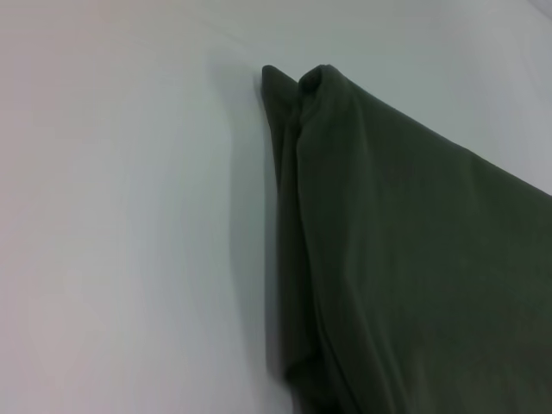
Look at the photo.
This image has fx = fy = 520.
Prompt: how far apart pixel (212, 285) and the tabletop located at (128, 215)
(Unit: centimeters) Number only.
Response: 4.2

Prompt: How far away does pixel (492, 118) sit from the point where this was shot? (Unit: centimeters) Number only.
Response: 47.8

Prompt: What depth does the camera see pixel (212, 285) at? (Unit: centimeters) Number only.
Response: 20.3

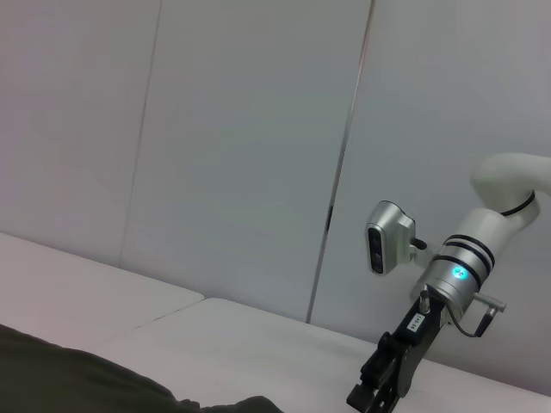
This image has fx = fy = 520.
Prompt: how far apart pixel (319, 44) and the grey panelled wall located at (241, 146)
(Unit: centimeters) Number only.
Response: 19.6

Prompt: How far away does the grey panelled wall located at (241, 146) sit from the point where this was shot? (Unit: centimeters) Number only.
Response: 83.6

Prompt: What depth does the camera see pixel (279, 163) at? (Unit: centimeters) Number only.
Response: 81.8

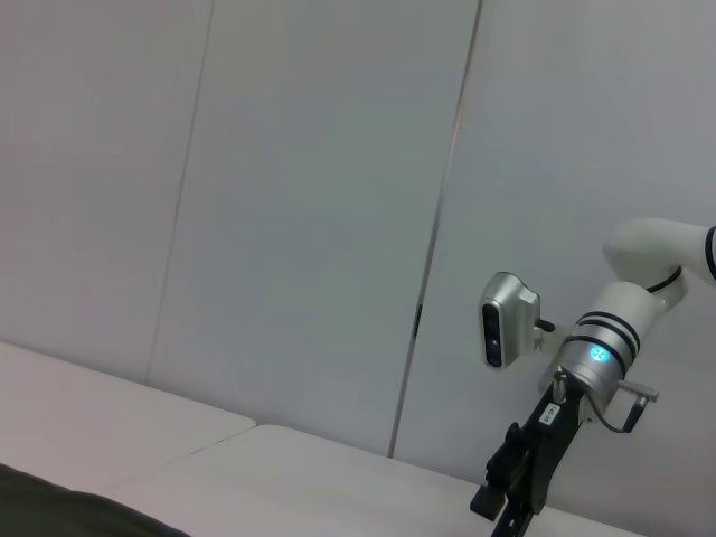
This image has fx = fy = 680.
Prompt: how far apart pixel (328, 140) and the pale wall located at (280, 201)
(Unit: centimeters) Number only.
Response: 9.8

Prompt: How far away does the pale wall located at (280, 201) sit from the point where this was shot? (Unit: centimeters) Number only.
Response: 86.3

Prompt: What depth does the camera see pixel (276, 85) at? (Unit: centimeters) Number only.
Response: 86.6

